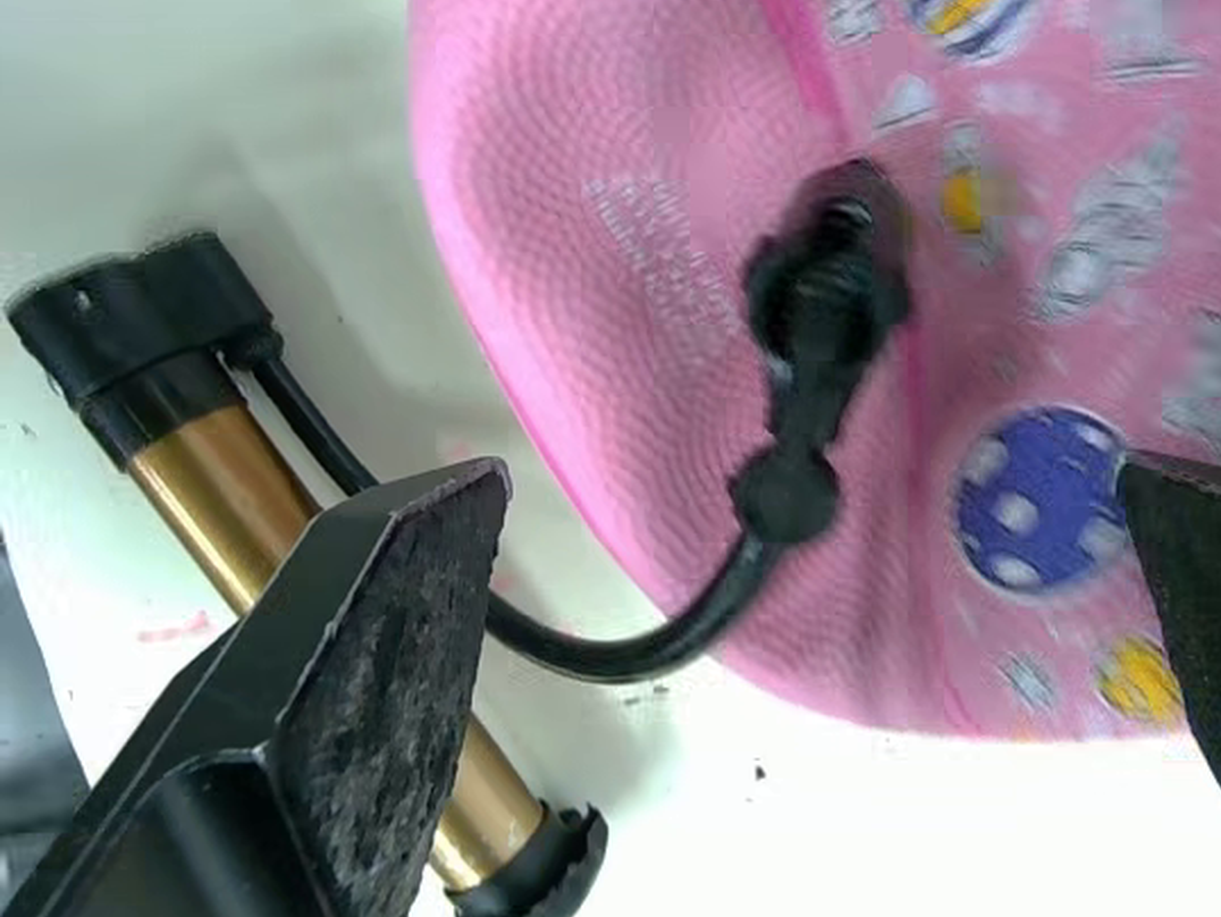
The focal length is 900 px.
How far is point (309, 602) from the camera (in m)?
0.066
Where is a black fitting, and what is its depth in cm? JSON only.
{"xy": [829, 280], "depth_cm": 9.1}
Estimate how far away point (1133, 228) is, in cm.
10.0
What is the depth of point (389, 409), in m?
0.225
